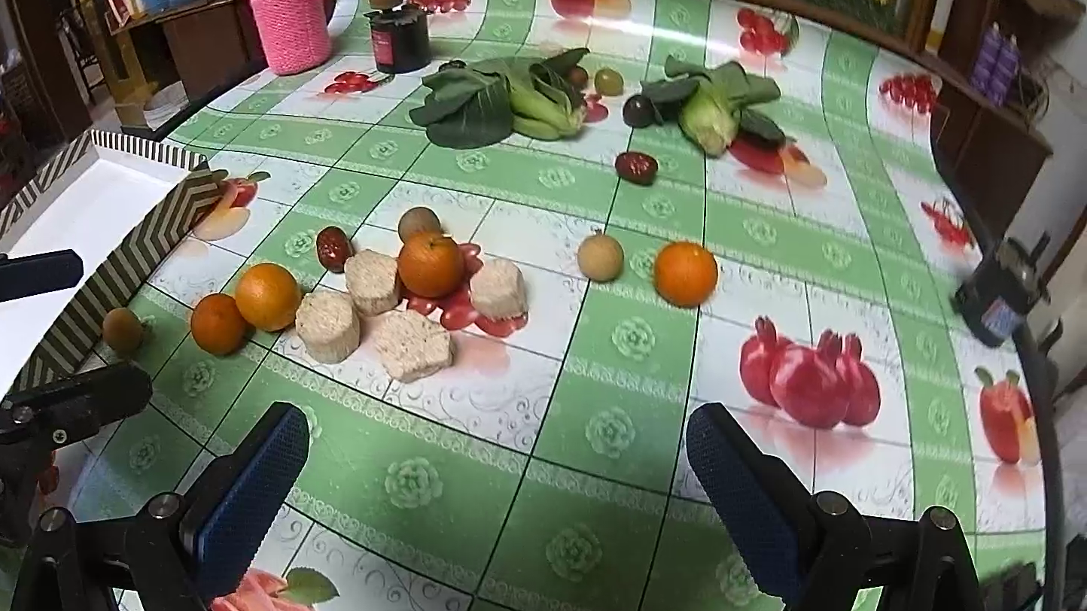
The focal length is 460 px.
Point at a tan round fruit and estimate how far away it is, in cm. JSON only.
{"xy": [599, 256], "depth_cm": 21.9}
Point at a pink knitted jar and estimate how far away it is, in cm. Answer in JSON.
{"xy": [290, 18], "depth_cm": 39.6}
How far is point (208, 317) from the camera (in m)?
0.191
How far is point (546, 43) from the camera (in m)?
0.450
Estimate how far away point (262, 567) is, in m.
0.136
